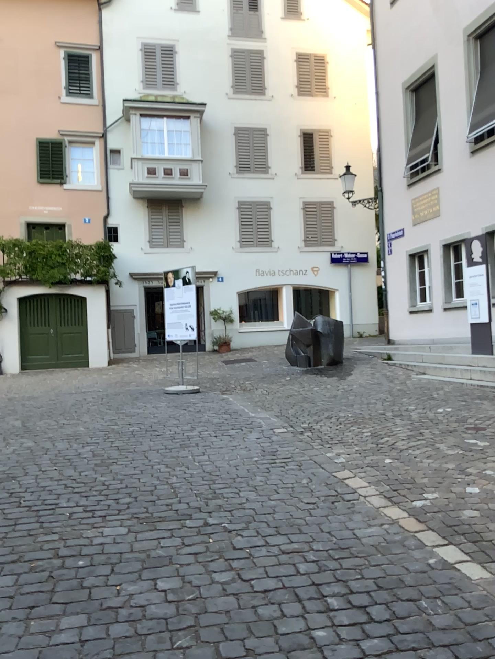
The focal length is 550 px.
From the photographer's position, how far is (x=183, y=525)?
352 centimetres

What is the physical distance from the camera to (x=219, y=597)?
8.59 ft

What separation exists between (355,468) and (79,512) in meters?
2.23

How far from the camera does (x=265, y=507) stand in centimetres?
383

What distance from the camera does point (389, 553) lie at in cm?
306

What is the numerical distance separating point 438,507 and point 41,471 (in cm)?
339

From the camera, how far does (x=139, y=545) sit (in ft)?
10.6

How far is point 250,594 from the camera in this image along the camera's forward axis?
2.64 m

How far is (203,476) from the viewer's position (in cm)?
461

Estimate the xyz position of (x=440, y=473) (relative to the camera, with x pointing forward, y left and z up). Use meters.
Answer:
(4.29, -1.53, -1.19)

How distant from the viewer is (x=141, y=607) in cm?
254

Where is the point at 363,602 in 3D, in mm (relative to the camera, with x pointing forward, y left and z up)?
(2566, -550, -1316)

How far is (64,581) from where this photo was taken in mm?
2822

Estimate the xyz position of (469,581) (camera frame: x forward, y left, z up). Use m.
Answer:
(2.73, -1.11, -1.30)
